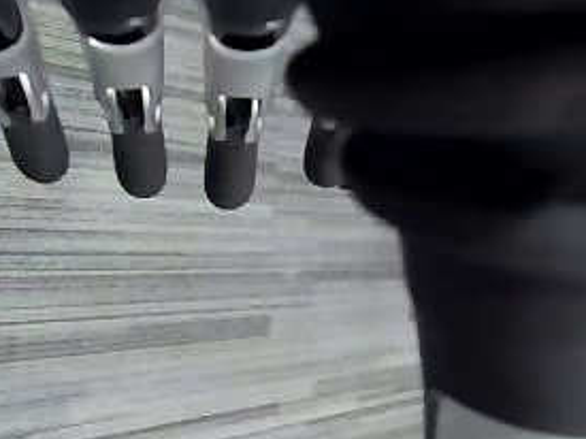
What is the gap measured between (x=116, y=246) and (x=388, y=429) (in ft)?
1.70

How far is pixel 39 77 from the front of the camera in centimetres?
16.7

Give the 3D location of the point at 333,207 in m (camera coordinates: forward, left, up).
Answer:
(0.846, -0.047, 0.012)

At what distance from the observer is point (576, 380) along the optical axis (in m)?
0.09

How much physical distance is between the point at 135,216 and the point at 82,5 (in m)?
0.53

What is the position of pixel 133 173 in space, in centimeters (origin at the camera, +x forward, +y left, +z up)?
(23.6, 5.9, 1.7)

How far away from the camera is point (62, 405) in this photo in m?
0.58

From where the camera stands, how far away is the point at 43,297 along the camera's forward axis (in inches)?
22.51

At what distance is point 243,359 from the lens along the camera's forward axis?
0.75 meters

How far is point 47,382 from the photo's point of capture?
57.2cm

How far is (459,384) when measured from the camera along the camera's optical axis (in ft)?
0.32

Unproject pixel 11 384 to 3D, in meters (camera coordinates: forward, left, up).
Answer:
(0.546, 0.257, -0.148)

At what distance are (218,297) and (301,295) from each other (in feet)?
0.42

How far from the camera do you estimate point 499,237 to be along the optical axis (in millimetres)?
83

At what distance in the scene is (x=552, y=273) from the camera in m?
0.08
